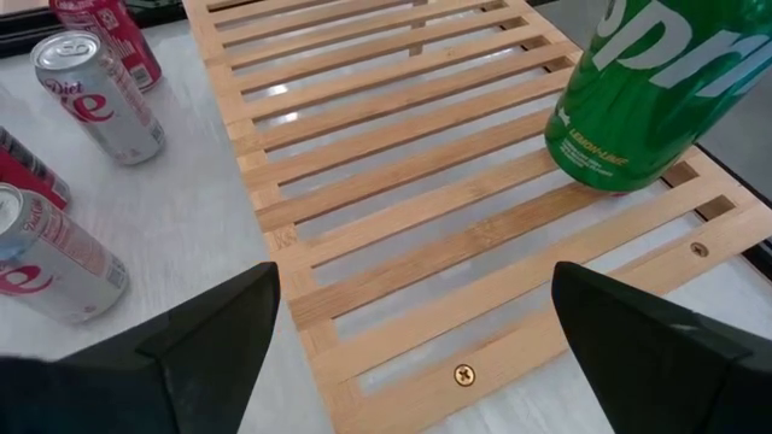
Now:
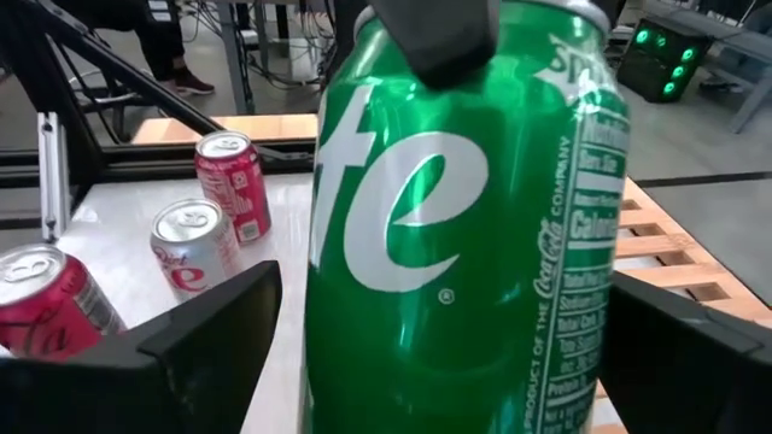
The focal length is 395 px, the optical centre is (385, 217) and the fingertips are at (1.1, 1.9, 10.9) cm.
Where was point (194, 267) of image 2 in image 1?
[94, 93]
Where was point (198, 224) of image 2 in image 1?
[80, 53]
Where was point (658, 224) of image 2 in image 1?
out of view
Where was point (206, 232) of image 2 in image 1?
[91, 56]
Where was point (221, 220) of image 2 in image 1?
[101, 47]
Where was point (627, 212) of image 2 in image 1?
out of view
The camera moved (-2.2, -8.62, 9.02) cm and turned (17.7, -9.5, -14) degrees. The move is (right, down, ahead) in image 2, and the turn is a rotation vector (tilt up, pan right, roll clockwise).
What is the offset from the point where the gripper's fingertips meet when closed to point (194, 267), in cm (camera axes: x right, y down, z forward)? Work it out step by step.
In image 1: (94, 93)
Lens distortion: small
With the camera's turn undone = (94, 93) rotated by (-17.7, 9.5, 14) degrees = (217, 174)
Shift in y = 174 - 267 = -93 px
Pixels from centre = 174 - 217 = -43 px
Depth = (focal length · move down - pixels from centre · move ahead) / shift = (395 · (-8.62) - (-43) · 9.02) / (-93) = (-3404.9 - (-387.86)) / (-93) = -3017.04 / (-93) = 32.4 cm
Right of the camera = (x - centre x) · depth / focal length = (194 - 385) · 32.4 / 395 = -15.7 cm
Down from the camera = (y - centre y) · depth / focal length = (267 - 217) · 32.4 / 395 = 4.1 cm
From the fingertips = (right, down, depth) - fingertips = (-15.7, 4.1, 32.4) - (1.1, 1.9, 10.9) = (-16.8, 2.2, 21.5) cm
Would closing now pinch that exact spot? no
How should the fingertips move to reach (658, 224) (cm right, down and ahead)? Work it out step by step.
In image 1: out of view, so can't triangulate
Estimated depth ≈ 28.1 cm
Right of the camera ≈ 19.7 cm
Down from the camera ≈ 0.6 cm
From the fingertips = (right, down, depth) - fingertips = (19.7, 0.6, 28.1) - (1.1, 1.9, 10.9) = (18.6, -1.3, 17.2) cm
Would closing now pinch that exact spot? no
